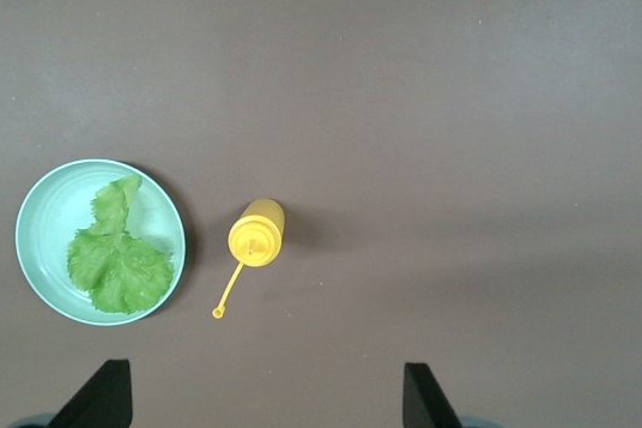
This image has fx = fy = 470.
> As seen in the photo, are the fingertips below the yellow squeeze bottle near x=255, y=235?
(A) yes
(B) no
(A)
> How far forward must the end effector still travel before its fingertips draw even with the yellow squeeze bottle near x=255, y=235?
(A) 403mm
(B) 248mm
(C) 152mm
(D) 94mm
(B)
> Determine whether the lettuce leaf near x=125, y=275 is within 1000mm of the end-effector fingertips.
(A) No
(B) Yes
(B)
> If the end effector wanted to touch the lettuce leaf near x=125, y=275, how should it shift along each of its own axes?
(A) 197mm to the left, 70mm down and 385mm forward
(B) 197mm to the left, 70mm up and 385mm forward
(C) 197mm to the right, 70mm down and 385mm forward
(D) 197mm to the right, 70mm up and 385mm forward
(A)
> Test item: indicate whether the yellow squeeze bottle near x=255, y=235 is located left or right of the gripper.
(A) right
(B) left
(B)
